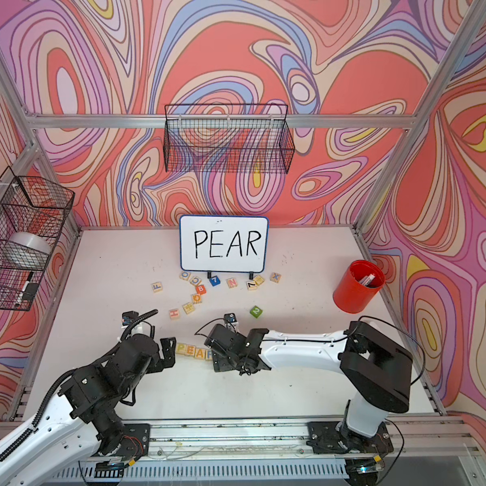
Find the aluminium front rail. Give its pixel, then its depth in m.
(234, 441), 0.766 m
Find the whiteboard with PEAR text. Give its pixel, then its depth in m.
(209, 244), 1.024 m
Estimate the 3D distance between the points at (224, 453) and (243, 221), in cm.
65.6
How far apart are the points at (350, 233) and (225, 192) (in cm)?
54.6
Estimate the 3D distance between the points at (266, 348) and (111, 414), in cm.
38.6
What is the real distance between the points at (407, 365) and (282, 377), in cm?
42.1
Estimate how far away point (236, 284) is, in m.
1.040
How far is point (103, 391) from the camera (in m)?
0.522
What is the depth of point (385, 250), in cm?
110.3
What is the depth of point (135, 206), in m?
1.193
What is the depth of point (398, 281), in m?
1.018
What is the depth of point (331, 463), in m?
0.722
